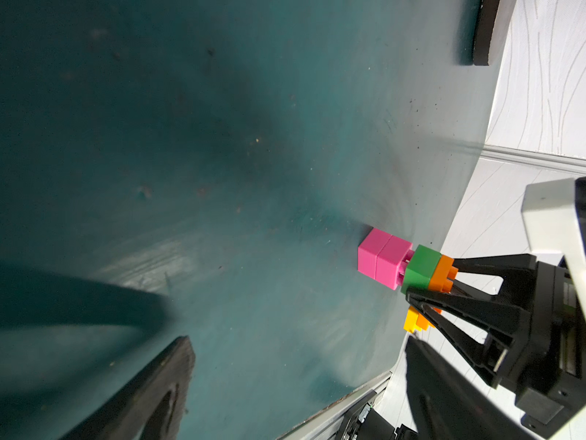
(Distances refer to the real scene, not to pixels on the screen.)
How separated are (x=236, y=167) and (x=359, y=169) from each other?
0.103 meters

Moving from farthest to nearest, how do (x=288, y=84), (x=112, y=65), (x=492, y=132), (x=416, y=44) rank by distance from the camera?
(x=492, y=132) > (x=416, y=44) > (x=288, y=84) > (x=112, y=65)

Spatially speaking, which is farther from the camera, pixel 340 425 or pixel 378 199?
pixel 340 425

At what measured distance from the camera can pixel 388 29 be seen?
14.2cm

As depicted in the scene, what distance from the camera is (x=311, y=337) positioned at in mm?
204

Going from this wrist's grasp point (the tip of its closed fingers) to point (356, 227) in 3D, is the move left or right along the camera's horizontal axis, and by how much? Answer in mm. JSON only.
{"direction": "right", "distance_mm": 49}

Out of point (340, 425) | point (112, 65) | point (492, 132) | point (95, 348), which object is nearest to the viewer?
point (112, 65)

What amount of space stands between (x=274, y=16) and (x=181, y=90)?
44mm

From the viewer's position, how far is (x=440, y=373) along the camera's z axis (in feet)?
0.239

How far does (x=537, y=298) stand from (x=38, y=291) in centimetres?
25.7

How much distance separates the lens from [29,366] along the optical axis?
0.071m

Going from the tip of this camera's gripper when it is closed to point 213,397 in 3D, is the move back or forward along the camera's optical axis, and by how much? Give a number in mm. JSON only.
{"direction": "forward", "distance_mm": 38}

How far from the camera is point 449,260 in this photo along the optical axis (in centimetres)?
20.5

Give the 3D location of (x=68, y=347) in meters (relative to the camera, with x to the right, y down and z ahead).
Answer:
(-0.066, 0.035, 0.076)

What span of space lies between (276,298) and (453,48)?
0.286 meters

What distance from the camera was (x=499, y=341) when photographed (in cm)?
17.0

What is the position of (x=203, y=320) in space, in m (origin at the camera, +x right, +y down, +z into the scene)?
(-0.039, 0.041, 0.111)

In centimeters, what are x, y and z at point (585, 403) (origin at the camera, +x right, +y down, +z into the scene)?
(16.4, 9.6, 13.5)

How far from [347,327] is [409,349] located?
184 mm

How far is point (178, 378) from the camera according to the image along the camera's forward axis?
0.289ft

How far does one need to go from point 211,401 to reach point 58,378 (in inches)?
3.05

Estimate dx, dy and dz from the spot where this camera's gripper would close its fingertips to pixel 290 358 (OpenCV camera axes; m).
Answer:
(-0.005, 0.048, 0.090)

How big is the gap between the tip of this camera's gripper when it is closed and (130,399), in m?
0.055

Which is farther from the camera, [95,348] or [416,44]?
[416,44]

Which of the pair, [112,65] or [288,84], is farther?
[288,84]

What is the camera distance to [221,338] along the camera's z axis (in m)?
0.124

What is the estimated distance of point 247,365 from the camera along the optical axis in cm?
14.8
